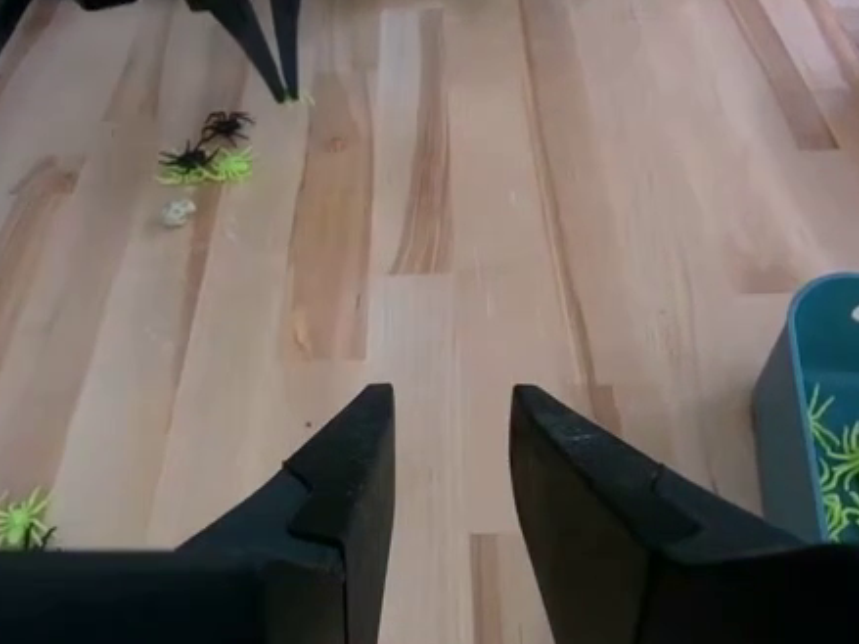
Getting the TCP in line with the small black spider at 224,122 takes 12.4 cm to the left and 2.7 cm up.
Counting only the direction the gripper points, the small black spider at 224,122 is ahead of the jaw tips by 31.4 cm.
